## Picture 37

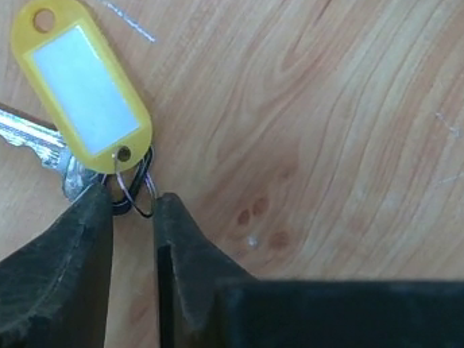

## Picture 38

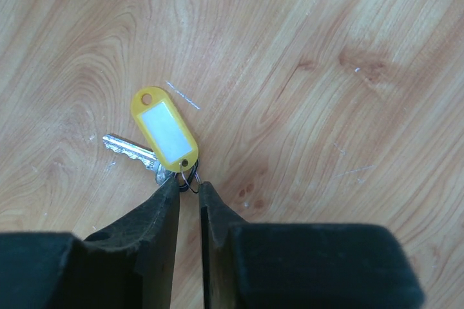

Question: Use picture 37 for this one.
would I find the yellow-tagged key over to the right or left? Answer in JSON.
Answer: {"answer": "left"}

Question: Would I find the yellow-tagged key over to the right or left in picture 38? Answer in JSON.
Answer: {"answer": "left"}

